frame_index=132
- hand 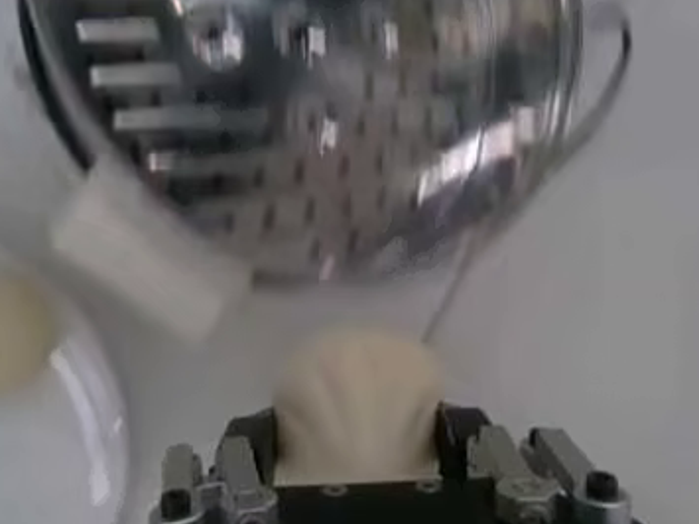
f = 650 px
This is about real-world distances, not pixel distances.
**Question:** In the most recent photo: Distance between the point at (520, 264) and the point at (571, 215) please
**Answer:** 85 millimeters

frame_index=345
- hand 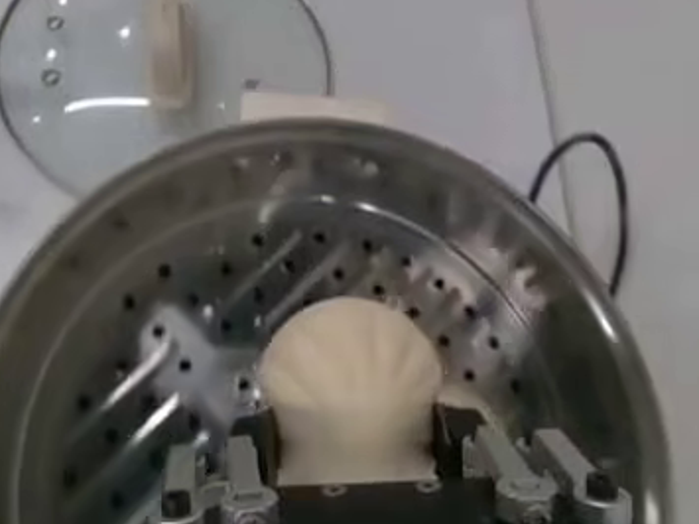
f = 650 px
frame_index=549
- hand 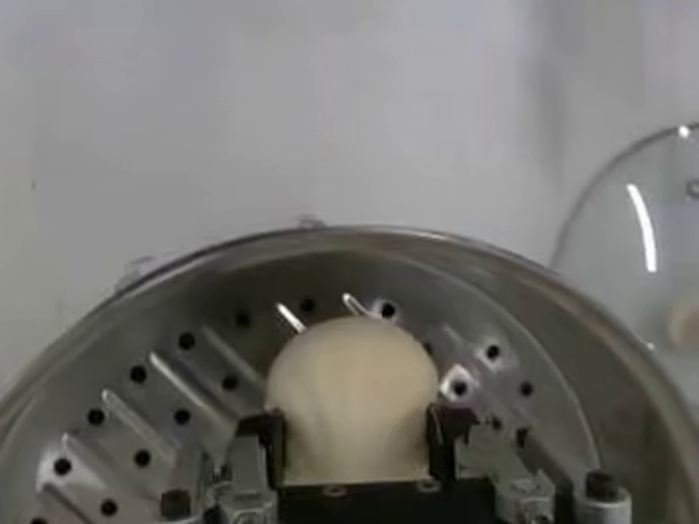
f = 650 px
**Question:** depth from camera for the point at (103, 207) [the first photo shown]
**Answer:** 284 millimeters

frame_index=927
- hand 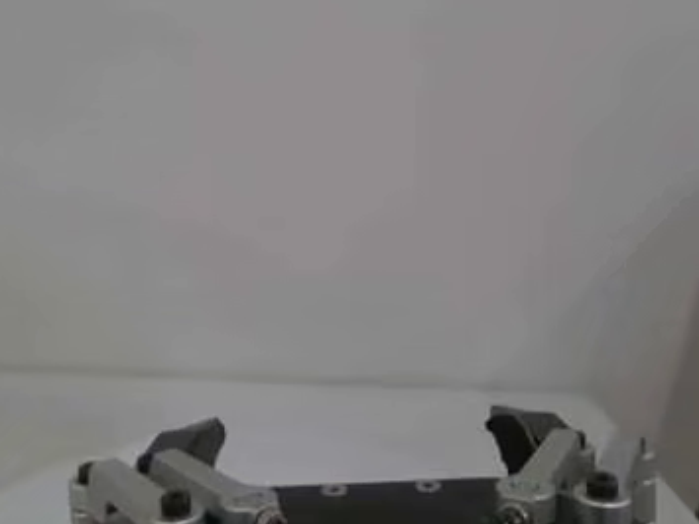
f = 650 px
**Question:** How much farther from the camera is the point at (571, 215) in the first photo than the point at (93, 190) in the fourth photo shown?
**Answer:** 113 millimeters

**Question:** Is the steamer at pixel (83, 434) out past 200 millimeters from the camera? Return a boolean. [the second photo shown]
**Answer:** true

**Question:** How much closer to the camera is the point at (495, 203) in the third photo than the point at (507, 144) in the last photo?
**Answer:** 109 millimeters

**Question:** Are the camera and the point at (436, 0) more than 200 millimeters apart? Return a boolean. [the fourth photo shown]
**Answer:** true

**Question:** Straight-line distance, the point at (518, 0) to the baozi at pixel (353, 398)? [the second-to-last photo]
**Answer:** 342 millimeters

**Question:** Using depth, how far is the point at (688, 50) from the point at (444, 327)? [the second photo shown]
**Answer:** 517 millimeters

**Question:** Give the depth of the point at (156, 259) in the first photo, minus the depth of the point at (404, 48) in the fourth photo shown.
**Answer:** -242 millimeters

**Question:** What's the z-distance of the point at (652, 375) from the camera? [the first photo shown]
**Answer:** 732 millimeters

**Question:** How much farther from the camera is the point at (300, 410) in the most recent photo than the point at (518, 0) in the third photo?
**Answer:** 92 millimeters

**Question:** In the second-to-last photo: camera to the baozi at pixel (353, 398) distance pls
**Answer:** 221 millimeters

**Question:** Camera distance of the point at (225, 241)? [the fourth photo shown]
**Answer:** 575 millimeters

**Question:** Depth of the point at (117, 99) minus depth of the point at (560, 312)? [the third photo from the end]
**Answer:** 200 millimeters

